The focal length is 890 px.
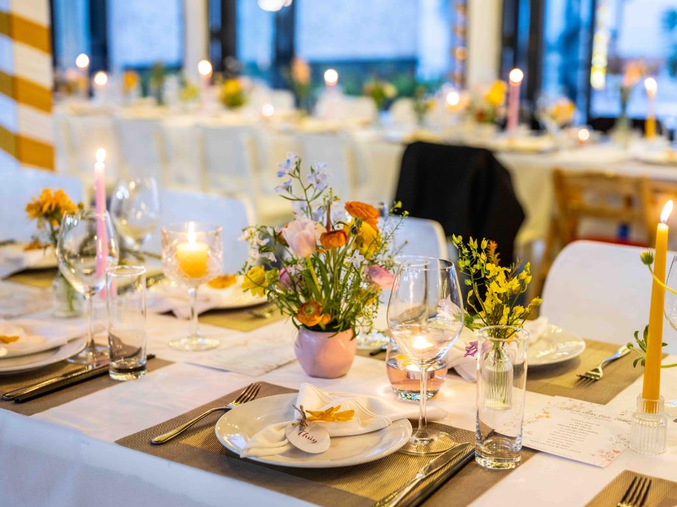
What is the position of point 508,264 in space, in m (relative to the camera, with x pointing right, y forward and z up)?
(0.65, 3.40, -0.04)

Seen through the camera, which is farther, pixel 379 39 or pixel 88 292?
pixel 379 39

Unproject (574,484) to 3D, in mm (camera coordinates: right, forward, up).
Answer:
(302, 1135, -296)

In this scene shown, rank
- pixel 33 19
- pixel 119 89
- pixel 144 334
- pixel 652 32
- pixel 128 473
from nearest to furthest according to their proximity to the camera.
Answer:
pixel 128 473 < pixel 144 334 < pixel 33 19 < pixel 652 32 < pixel 119 89

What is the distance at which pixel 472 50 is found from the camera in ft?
24.3

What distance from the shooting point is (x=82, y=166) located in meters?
6.31

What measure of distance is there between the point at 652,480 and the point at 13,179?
275 cm

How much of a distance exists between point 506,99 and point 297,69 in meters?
1.67

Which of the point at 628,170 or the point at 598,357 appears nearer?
the point at 598,357

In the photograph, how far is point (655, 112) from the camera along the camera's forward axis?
6.62 meters

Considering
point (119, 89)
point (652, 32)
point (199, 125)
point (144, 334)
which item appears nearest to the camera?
point (144, 334)

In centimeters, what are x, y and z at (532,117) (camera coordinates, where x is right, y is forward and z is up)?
(147, 672, 103)

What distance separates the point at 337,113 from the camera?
628 centimetres

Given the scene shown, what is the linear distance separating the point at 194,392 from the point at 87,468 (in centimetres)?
24

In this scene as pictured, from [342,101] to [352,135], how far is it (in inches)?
68.8

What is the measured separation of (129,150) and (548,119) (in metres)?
2.71

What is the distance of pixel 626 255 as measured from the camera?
2051 millimetres

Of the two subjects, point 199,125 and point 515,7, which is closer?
point 199,125

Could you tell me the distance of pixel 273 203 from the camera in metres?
5.06

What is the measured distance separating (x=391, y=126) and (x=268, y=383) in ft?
14.7

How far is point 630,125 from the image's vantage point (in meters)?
6.61

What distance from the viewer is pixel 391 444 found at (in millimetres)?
1189

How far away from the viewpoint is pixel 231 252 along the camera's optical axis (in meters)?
2.72
